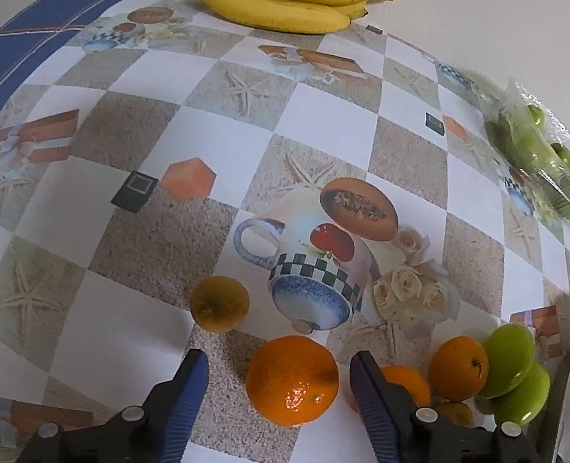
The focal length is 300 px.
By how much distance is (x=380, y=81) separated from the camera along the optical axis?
252 mm

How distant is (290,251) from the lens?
164 millimetres

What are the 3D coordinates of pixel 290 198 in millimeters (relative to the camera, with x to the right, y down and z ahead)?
(3, -20, 177)

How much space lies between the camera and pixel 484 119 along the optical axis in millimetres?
285

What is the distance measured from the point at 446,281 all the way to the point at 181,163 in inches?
7.24

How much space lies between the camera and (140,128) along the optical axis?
17.8cm

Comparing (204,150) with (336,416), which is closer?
(336,416)

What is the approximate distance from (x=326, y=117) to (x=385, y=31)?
0.760 ft

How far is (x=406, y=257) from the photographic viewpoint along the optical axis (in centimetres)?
17.9

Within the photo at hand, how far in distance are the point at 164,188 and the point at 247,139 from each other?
0.201ft

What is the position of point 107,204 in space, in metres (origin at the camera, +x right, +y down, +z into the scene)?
(-0.101, -0.019, 0.153)

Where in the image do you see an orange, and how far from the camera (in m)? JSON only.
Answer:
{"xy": [293, 387], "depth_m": 0.104}

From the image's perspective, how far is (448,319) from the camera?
6.64 inches

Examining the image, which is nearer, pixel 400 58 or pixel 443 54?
pixel 400 58

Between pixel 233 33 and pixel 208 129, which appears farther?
pixel 233 33

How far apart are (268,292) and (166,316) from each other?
53 mm

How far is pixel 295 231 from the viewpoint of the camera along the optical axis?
169 mm

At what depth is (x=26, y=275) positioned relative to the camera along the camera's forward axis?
127 millimetres
